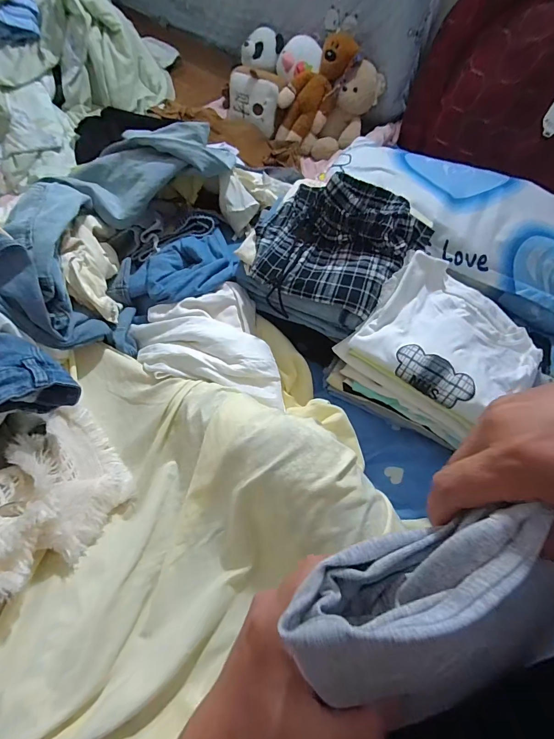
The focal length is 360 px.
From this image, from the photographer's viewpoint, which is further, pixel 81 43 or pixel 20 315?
pixel 81 43

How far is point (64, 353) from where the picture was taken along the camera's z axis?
54.8cm

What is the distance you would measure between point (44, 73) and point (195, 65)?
2.065 feet

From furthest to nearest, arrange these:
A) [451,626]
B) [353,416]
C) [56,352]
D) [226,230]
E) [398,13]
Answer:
[398,13]
[226,230]
[353,416]
[56,352]
[451,626]

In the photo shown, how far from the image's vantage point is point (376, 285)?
57.4cm

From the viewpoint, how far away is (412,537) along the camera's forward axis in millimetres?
184

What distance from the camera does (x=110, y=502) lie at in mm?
474

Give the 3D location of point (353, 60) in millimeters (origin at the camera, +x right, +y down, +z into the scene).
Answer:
(209, -841, 975)

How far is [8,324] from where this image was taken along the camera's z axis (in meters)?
0.461

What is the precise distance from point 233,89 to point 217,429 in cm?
111.6

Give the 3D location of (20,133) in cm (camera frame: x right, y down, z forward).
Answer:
(-67.3, -62.0, 94.1)

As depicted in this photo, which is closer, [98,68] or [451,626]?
[451,626]

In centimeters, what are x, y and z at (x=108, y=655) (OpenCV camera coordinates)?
(-17.2, 29.2, 36.7)

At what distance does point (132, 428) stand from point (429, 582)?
1.627 feet

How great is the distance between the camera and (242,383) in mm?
571

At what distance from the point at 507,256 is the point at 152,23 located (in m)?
1.576

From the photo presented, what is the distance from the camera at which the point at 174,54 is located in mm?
1322

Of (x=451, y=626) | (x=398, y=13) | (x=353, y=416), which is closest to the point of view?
(x=451, y=626)

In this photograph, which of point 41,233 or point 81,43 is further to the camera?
point 81,43

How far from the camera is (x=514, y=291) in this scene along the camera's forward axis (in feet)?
2.366

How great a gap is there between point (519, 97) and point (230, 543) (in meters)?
1.108

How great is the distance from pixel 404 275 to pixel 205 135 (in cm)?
44.0

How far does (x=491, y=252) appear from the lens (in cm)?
71.3
